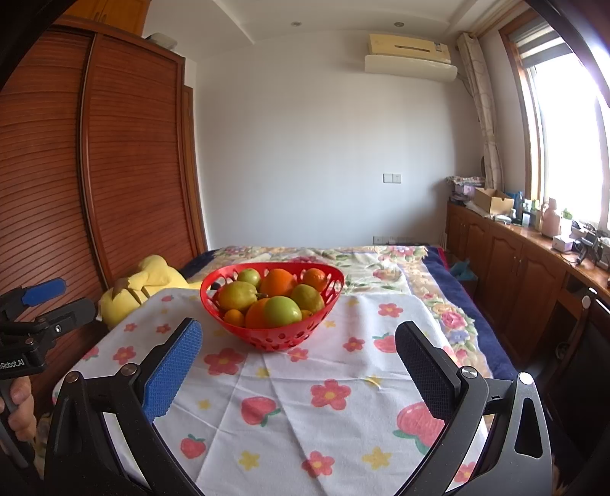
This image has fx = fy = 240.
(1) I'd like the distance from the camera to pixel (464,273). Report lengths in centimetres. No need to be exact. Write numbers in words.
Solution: One hundred forty-five centimetres.
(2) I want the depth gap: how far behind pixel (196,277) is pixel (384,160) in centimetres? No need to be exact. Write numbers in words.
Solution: Seventy-six centimetres.
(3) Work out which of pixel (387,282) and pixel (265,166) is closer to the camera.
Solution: Pixel (387,282).
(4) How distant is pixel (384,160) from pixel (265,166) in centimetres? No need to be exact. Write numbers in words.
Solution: One hundred eleven centimetres.
